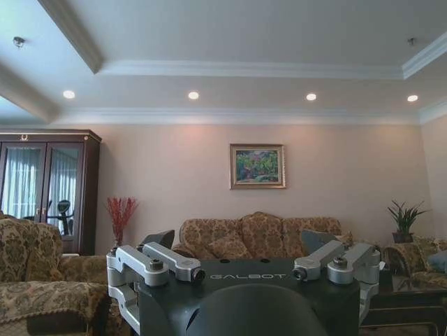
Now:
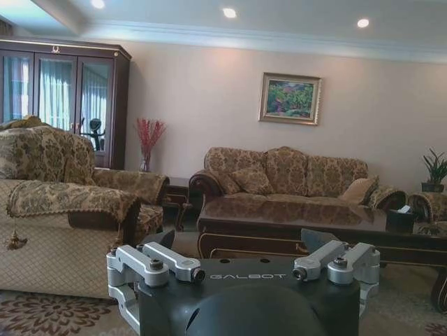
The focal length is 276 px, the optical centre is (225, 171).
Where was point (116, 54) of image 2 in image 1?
[86, 138]
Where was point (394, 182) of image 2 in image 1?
[366, 236]
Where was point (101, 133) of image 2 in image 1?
[70, 214]
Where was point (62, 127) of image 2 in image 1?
[27, 213]
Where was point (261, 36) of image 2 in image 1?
[224, 113]
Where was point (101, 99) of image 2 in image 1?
[70, 181]
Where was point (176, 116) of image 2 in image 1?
[148, 192]
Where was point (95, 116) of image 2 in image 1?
[64, 198]
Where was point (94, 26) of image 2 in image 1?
[65, 114]
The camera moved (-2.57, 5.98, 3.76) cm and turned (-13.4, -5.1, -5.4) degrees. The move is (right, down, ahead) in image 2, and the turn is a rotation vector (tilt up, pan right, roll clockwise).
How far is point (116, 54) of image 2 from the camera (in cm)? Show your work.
In image 1: (86, 138)
Lens distortion: small
With the camera's turn undone = (86, 138) rotated by (13.4, 5.1, 5.4) degrees = (115, 60)
Shift in y = 60 - 54 = 6 px, too small to triangulate
Estimated depth ≈ 332.6 cm
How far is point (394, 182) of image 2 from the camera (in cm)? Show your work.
In image 1: (366, 236)
Lens distortion: small
With the camera's turn undone = (366, 236) rotated by (13.4, 5.1, 5.4) degrees = (389, 186)
Shift in x = 389 - 394 = -5 px, too small to triangulate
Estimated depth ≈ 379.2 cm
